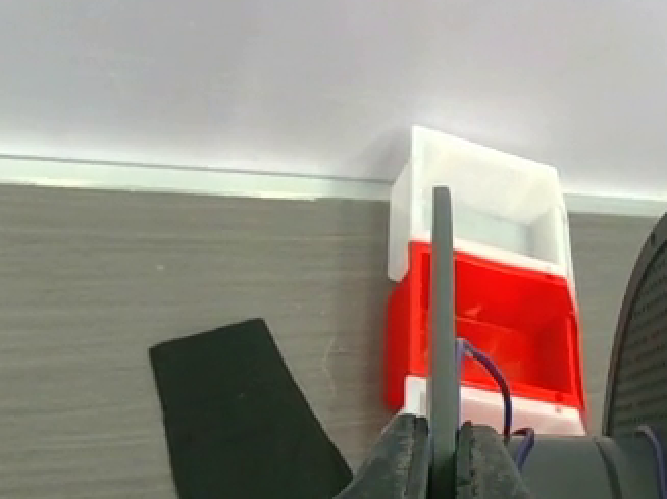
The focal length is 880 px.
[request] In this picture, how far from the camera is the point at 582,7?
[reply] About 69.7 cm.
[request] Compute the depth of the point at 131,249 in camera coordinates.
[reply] The camera is 70.4 cm from the point at 131,249.
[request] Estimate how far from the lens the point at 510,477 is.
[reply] The camera is 10.8 cm from the point at 510,477.
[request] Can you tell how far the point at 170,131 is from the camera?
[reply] It's 74.1 cm away.
